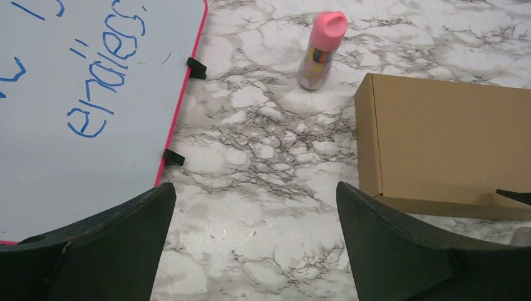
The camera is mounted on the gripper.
the whiteboard at 94,53 approach depth from fingertips (inches) = 8.1
the box at 443,131 distance along gripper axis (inches) = 6.8
the pink cap at 329,31 forward distance from tips along the gripper's pointing direction (inches) = 9.7
fingertip-to-pink cap at 329,31 lateral offset (inches) = 3.3 to the right
